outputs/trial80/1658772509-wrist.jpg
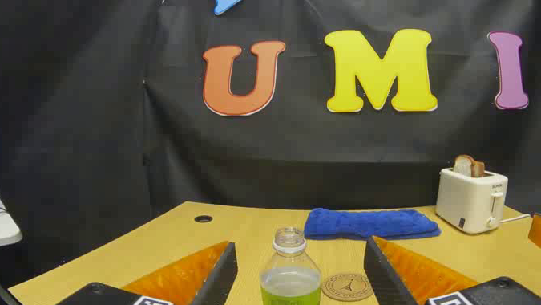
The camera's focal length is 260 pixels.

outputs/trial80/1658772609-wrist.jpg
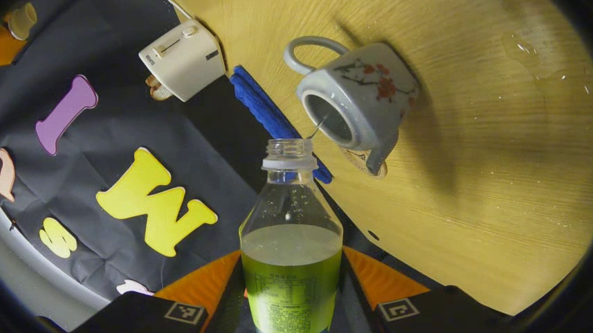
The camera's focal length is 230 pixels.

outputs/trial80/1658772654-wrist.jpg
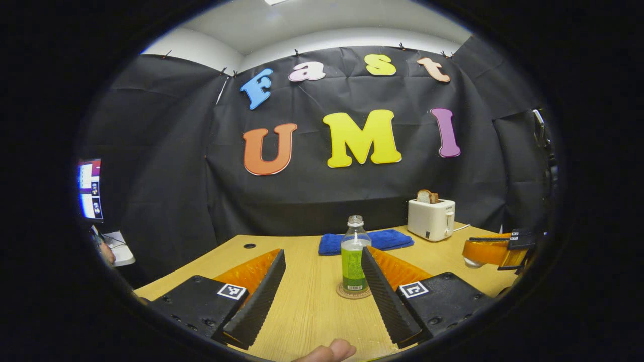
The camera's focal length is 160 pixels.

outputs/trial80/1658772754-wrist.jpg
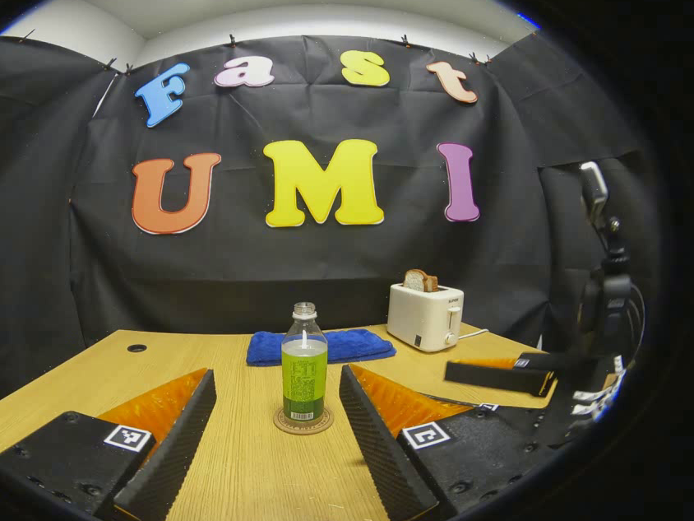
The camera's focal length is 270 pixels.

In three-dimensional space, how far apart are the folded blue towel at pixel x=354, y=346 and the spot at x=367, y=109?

31.0 inches

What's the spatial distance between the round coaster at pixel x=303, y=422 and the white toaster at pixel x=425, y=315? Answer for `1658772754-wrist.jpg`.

14.7 inches

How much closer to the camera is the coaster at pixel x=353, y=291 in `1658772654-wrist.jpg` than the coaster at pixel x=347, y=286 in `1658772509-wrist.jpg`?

3.4 inches

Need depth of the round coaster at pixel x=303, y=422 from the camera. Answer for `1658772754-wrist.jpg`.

10.8 inches

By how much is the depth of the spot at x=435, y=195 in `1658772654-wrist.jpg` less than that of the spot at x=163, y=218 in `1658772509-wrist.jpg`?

6.3 inches

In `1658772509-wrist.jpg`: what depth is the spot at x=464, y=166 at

20.0 inches

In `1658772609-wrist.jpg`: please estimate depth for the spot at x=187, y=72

14.5 inches

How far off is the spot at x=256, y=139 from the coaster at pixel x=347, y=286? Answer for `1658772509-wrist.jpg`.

20.8 inches

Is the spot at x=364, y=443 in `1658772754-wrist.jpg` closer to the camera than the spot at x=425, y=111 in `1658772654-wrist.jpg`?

Yes

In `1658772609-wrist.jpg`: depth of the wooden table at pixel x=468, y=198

6.2 inches

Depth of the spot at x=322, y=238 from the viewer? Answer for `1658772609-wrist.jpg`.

4.1 inches

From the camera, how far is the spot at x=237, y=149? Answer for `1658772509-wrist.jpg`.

30.2 inches

